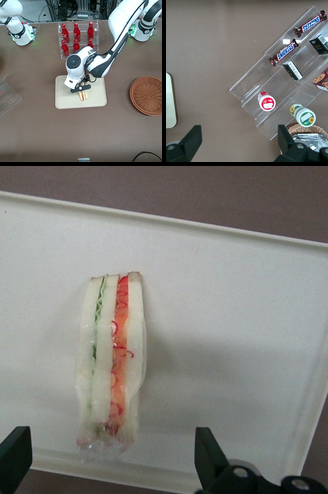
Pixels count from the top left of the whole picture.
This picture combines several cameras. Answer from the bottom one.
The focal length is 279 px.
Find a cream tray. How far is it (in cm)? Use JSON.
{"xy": [242, 295], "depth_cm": 25.6}
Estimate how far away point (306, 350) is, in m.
0.26
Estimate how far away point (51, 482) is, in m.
0.31
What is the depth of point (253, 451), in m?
0.29
